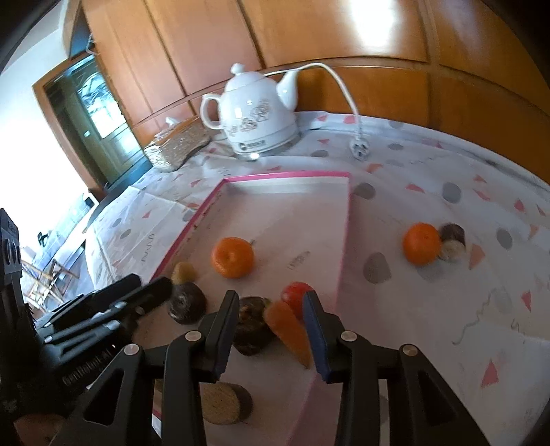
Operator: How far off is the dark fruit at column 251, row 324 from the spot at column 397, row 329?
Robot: ~11.6 cm
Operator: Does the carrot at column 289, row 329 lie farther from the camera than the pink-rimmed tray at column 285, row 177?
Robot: No
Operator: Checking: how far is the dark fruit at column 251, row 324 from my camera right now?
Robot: ~14.7 cm
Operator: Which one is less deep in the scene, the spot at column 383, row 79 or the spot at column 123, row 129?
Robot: The spot at column 383, row 79
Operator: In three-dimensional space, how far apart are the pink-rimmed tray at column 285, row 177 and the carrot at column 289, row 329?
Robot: ~19.7 cm
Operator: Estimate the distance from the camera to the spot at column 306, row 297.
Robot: ~11.3 cm
